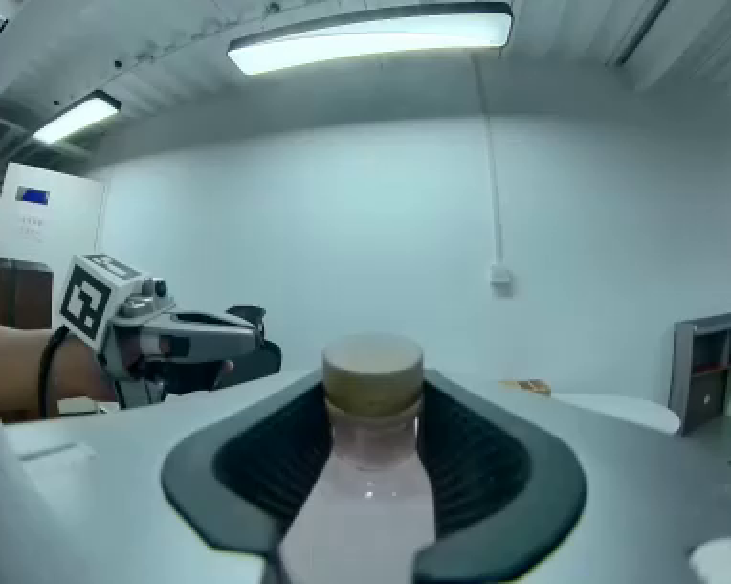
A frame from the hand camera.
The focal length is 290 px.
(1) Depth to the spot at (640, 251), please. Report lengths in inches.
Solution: 44.4
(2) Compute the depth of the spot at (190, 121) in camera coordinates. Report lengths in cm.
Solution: 171.9
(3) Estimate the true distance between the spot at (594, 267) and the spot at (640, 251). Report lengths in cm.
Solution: 29.9
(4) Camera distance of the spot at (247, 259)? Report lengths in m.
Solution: 1.615
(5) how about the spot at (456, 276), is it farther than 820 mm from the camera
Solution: Yes
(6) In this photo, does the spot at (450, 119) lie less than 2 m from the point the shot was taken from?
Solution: Yes
